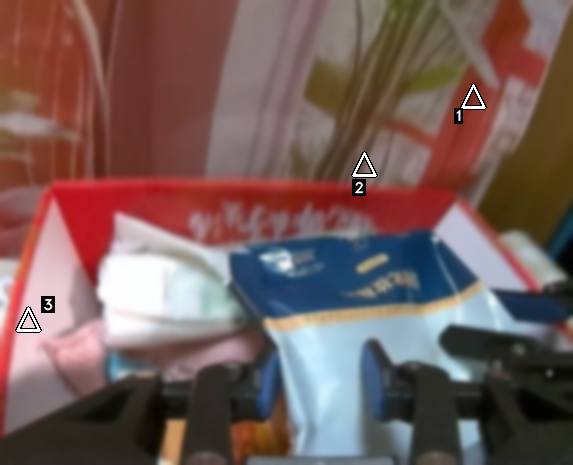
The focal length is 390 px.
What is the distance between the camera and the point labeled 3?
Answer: Roughly 143 mm from the viewpoint.
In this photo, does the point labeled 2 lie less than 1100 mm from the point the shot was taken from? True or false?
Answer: true
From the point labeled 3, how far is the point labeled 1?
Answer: 481 mm or so.
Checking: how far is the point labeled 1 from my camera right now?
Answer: Roughly 414 mm.
